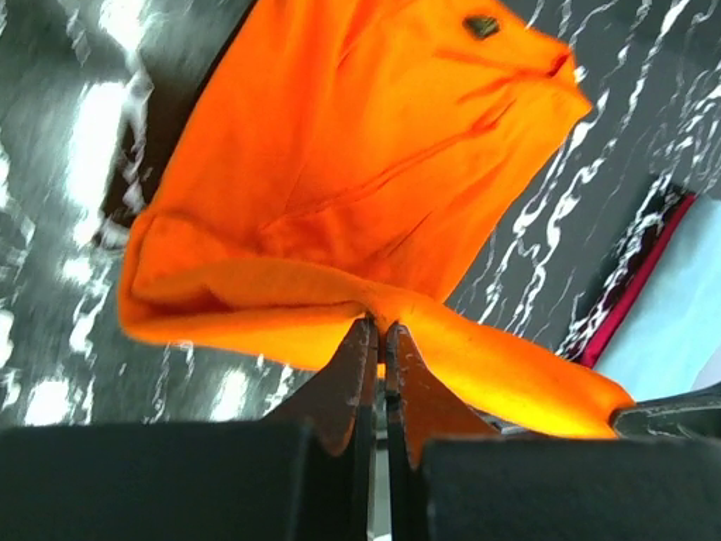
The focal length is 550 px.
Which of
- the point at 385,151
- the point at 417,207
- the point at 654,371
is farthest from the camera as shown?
the point at 654,371

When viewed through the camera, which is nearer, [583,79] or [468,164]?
[468,164]

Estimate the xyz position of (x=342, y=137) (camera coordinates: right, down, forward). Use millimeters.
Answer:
(-9, -70, 291)

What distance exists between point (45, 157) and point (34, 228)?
0.033m

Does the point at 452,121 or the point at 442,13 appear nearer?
the point at 442,13

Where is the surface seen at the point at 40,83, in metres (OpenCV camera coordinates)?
(-0.124, -0.073, 0.217)

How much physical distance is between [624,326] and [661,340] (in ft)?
0.166

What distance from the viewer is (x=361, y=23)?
0.266m

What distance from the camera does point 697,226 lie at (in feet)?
1.659

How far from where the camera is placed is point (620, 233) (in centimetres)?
49.8

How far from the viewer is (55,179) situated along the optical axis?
23.7 centimetres

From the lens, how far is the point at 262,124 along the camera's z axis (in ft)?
0.858

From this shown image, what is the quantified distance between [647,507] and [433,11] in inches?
11.46

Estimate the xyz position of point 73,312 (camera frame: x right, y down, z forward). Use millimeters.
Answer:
(-138, 20, 272)

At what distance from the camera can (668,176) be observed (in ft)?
1.616

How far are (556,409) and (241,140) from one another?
18.6cm

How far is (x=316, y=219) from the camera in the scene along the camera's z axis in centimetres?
30.2

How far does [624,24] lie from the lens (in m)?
0.364

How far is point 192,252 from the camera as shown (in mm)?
256

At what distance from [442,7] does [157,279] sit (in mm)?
196

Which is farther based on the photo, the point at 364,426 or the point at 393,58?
the point at 393,58

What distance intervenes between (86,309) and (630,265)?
1.599 feet

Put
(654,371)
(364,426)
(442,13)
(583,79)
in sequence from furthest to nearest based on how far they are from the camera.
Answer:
(654,371) > (583,79) > (442,13) > (364,426)
